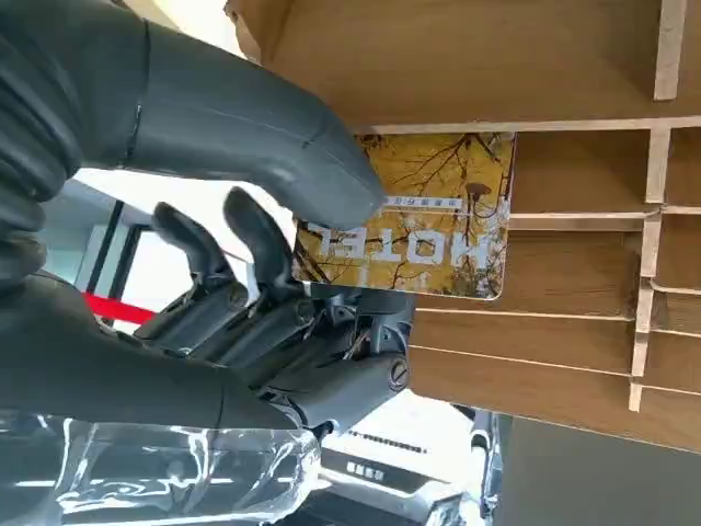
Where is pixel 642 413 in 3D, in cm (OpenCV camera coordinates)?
(12.0, 6.2, 18.8)

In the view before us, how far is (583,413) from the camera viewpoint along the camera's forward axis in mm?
199

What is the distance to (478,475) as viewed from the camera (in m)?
2.076

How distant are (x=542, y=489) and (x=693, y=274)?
0.745 ft

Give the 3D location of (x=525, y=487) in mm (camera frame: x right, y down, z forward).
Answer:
(117, 150, 309)

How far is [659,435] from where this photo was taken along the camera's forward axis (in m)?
0.182

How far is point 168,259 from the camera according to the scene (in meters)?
3.682

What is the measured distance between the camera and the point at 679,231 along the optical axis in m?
0.137

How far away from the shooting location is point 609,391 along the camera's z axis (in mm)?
197

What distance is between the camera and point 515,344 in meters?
0.197

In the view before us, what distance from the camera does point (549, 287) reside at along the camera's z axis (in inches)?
6.79
